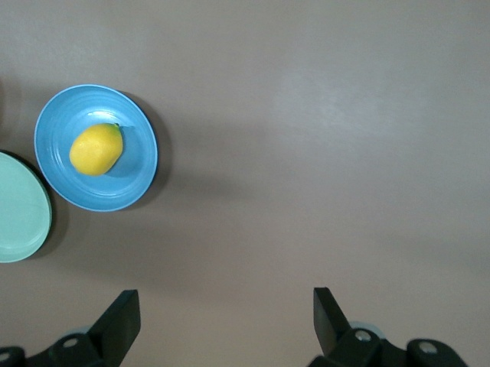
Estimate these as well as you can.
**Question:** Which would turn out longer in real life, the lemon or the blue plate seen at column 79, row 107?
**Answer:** The blue plate.

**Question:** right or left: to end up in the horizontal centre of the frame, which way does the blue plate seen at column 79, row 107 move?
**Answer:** Right.

